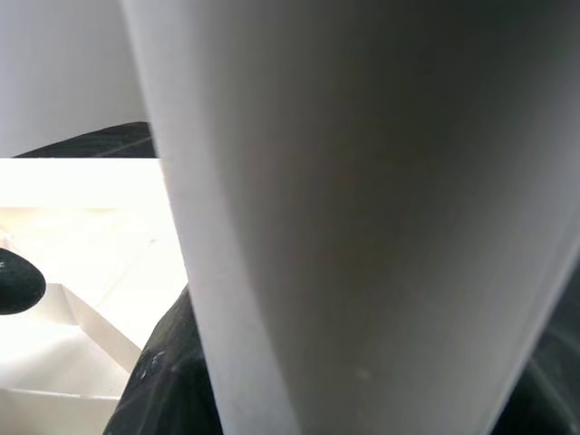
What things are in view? A large grey object, dark shiny material, a rounded black tip, pale angled surfaces
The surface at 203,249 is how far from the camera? 6.0 cm
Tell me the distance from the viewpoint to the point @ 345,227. 4.9 cm
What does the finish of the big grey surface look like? It looks smooth and plain, with soft shading.
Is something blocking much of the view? Yes, a large grey surface fills much of the view.
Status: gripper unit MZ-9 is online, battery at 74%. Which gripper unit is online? The gripper unit online is MZ-9.
